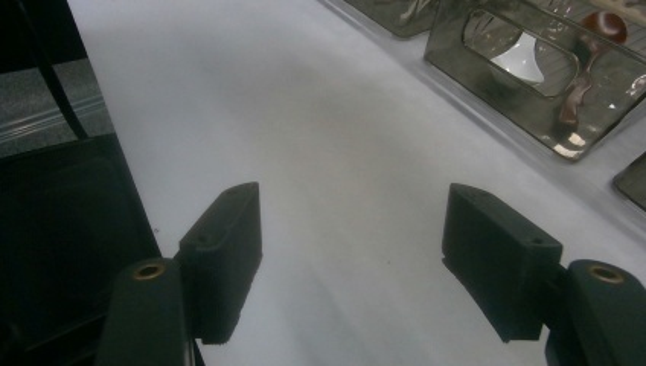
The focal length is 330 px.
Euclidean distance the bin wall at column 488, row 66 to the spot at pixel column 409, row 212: 5.2 inches
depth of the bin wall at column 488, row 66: 9.6 inches
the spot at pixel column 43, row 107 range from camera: 44.6 inches
